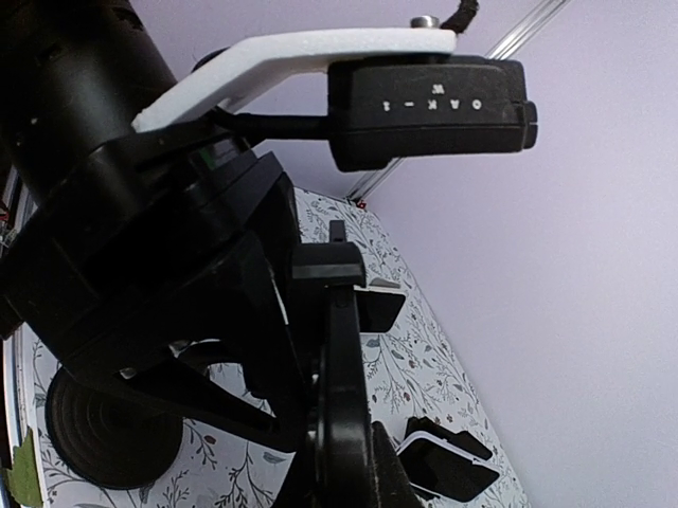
**Question:** Would the hand remain short of the phone at pixel column 439, row 468 following a 10 cm forward move along its axis?
**Answer:** Yes.

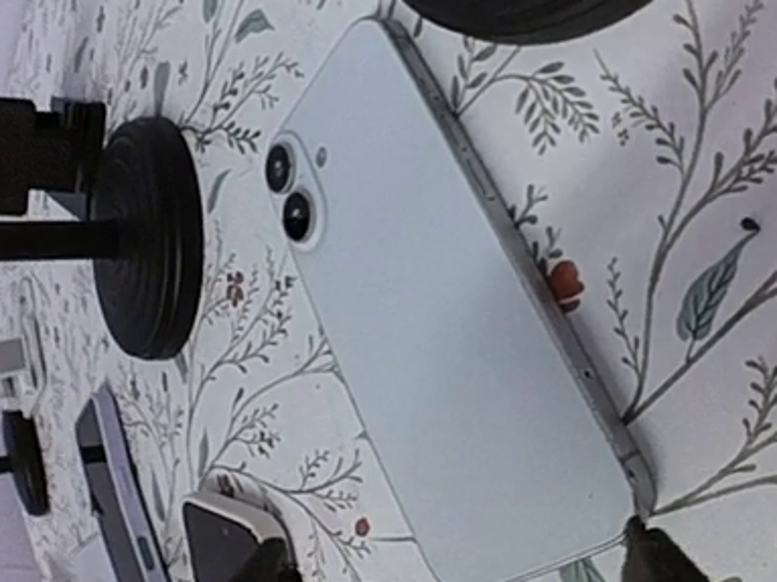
**Question:** Would the hand remain short of the white phone at pixel column 516, row 469 following a 8.2 cm forward move along its axis?
**Answer:** No.

